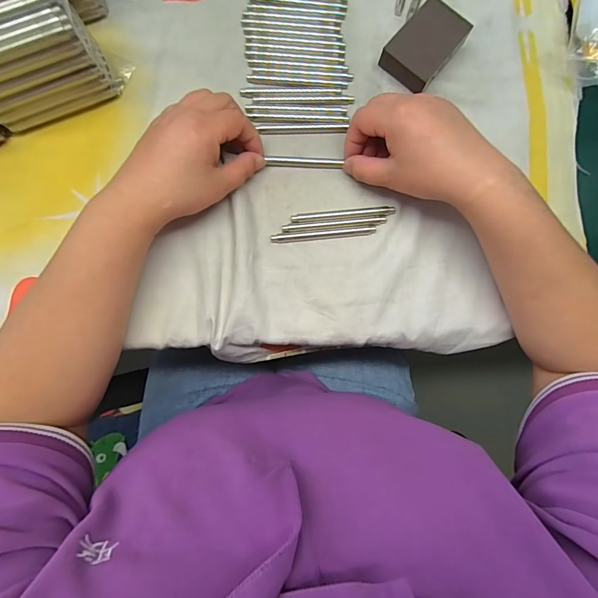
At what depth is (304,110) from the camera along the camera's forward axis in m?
0.33

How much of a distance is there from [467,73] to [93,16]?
35.4 centimetres

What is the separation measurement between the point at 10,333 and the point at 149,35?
0.29 meters

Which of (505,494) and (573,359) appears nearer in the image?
(505,494)

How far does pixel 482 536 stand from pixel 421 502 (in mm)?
36

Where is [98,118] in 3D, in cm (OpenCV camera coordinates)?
(-18.0, -16.4, 33.3)

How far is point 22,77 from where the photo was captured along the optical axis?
28.0 centimetres

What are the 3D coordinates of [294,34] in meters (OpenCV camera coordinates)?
(-0.004, -0.254, 0.336)

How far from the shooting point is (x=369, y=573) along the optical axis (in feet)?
0.67

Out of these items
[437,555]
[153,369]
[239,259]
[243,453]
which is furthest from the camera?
[153,369]

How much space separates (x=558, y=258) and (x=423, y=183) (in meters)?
0.11

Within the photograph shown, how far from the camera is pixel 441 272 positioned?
33.1cm

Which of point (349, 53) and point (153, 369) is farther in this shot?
point (153, 369)

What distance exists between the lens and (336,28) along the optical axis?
0.34 metres

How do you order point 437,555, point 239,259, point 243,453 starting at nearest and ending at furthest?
point 437,555, point 243,453, point 239,259

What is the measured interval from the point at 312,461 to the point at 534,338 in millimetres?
199

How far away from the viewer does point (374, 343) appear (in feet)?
1.09

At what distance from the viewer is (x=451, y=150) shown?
254 mm

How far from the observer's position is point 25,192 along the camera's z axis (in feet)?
1.08

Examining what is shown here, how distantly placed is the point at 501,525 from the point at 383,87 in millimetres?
352

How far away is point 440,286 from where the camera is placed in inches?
13.01

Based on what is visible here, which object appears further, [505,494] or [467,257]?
[467,257]

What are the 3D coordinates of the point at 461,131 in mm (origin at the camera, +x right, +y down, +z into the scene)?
(121, -125, 260)
